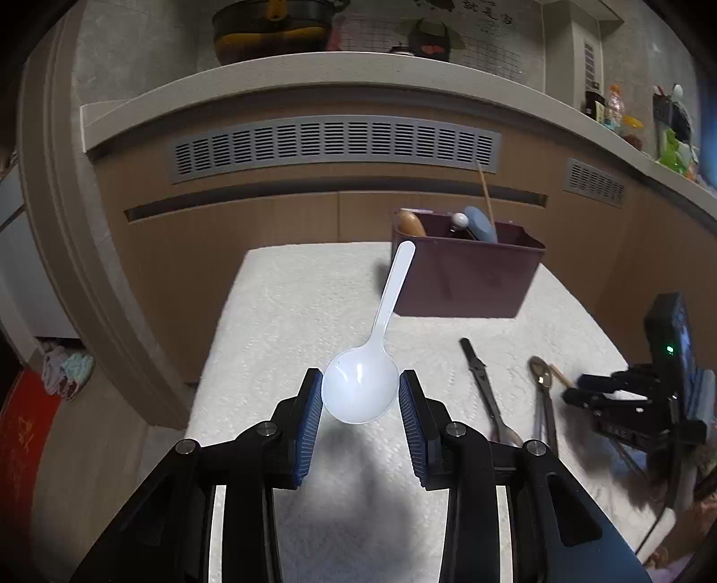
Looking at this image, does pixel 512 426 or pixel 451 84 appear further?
pixel 451 84

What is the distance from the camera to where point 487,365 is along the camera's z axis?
10.58 inches

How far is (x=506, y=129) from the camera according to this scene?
0.376 meters

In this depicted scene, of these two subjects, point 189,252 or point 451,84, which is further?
point 189,252

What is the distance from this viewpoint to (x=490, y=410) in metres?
0.223

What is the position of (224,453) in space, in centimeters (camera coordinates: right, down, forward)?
(-4.1, 4.5, 6.7)

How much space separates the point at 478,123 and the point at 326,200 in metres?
0.306

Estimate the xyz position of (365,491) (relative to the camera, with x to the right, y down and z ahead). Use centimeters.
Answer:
(0.5, 14.0, 17.1)

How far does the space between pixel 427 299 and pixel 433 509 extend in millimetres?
224

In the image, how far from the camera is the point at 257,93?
0.311 metres

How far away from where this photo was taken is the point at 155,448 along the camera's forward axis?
23.41 inches

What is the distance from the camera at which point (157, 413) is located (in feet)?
1.998

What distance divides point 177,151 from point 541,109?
0.654 meters

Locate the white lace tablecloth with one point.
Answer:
(287, 314)

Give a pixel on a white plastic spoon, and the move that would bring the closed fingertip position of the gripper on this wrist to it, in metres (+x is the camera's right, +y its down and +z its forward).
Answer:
(364, 387), offset (0.003, 0.009, 0.008)

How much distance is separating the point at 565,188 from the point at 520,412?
0.523 metres

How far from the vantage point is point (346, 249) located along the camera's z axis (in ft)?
1.534

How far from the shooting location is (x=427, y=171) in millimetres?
426

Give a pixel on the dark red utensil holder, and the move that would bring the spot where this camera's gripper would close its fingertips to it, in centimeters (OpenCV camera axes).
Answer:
(464, 280), offset (11.9, -6.0, 16.6)

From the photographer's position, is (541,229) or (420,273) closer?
(420,273)
